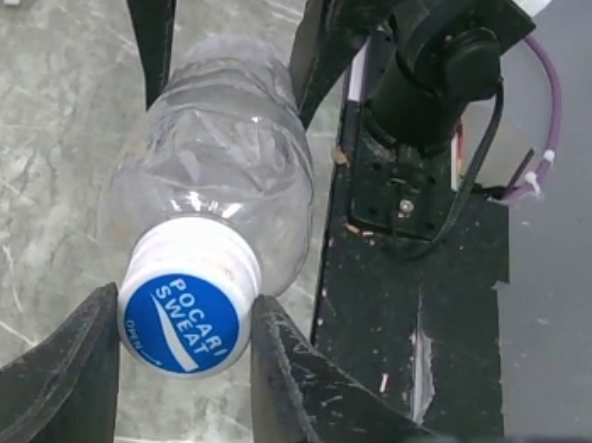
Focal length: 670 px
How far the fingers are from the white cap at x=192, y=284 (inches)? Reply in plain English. The white cap at x=192, y=284 lies roughly 0.5 inches from the fingertips.
